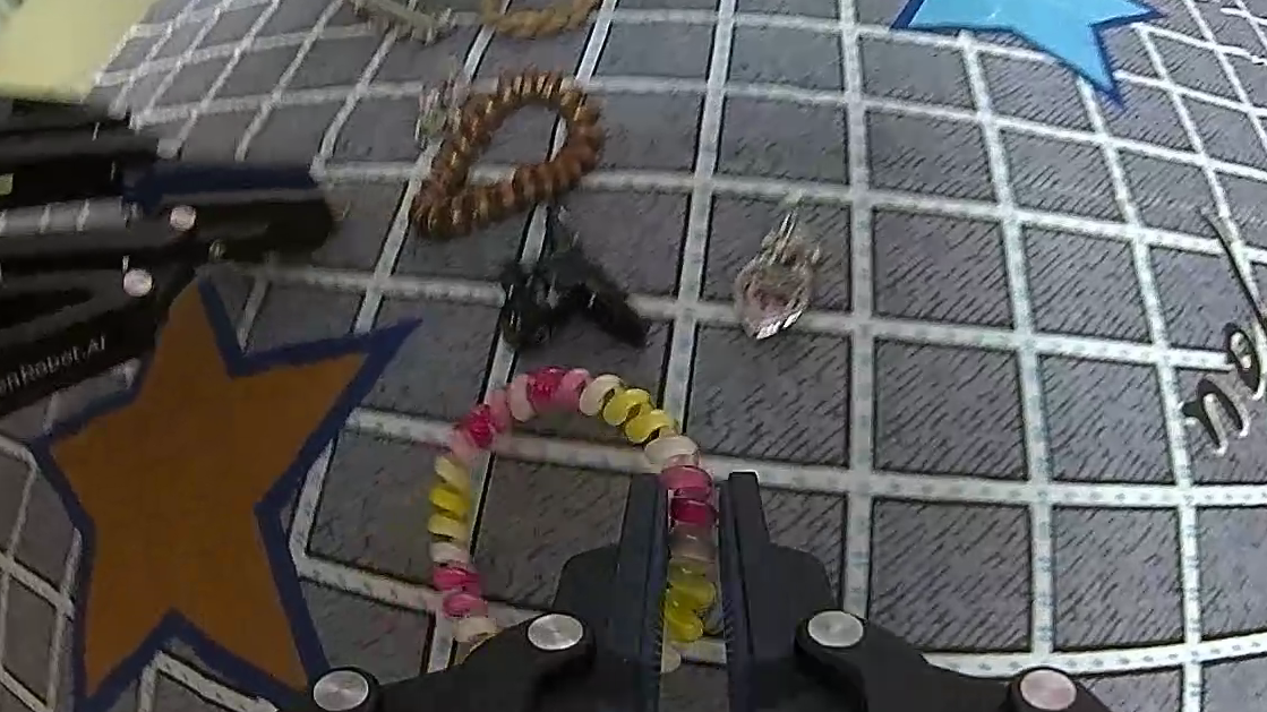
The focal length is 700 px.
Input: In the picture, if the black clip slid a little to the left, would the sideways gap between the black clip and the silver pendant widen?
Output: Yes
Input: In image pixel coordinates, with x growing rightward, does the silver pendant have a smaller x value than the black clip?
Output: No
